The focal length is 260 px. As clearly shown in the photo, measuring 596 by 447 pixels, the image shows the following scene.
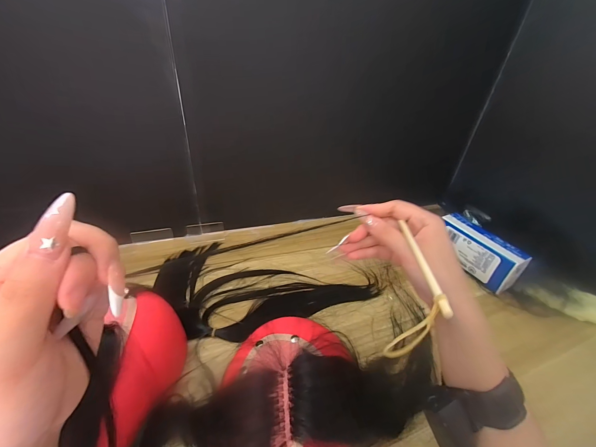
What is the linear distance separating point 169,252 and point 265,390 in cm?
41.2

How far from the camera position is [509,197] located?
629 mm

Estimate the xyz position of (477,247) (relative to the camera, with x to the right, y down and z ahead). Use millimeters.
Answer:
(383, 51, 549)

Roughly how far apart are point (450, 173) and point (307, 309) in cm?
67.9

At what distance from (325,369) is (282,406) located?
5.3 centimetres

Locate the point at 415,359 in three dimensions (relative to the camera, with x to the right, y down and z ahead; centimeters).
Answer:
(18.6, 21.6, 40.8)

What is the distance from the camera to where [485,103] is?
2.303 feet

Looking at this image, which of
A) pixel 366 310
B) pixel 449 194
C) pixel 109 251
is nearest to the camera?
pixel 109 251

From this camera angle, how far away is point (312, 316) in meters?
0.465

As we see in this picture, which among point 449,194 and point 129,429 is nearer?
point 129,429

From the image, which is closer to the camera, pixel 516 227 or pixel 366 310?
pixel 366 310

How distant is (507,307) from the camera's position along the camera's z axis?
0.511m

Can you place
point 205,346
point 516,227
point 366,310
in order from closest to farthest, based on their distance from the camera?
point 205,346
point 366,310
point 516,227

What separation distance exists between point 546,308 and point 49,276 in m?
0.730

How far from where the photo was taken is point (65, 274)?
0.414 ft

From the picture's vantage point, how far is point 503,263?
514 millimetres

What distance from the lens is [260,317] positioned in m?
0.454

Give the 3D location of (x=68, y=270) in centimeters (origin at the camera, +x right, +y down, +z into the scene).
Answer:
(-11.0, 2.3, 12.7)

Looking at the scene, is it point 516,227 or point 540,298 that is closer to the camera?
point 540,298

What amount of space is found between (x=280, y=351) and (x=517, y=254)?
523 millimetres

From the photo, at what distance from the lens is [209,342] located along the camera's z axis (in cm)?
41.0

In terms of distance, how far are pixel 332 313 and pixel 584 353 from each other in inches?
20.82

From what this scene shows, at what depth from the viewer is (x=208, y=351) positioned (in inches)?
15.73
